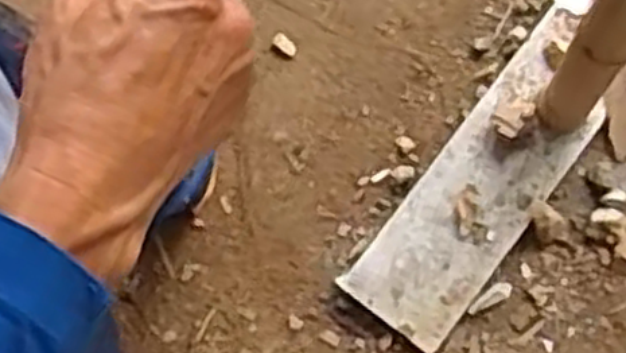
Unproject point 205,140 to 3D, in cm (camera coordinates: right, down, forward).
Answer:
(-4.1, -1.4, 39.8)

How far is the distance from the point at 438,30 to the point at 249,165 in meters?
0.320

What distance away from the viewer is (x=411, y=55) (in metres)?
1.373

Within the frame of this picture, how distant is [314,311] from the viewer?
1336 mm

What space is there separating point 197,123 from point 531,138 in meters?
0.972

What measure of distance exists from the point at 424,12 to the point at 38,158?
42.38 inches

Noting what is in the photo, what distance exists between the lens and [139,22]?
0.368m

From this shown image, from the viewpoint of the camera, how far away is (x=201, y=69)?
1.268 feet

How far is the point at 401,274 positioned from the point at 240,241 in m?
0.222

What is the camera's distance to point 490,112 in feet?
4.299

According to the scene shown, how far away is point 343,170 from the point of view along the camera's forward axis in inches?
53.75

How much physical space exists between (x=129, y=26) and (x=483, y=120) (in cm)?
98.8

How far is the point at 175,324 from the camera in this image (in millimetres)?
1350

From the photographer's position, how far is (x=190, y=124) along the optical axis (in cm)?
38.8

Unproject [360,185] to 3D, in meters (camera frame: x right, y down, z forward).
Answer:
(0.065, 0.011, 1.359)

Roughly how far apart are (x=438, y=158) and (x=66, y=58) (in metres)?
0.995

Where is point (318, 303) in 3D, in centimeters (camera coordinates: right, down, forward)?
(1.0, 16.7, 133.7)

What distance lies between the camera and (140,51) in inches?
14.41
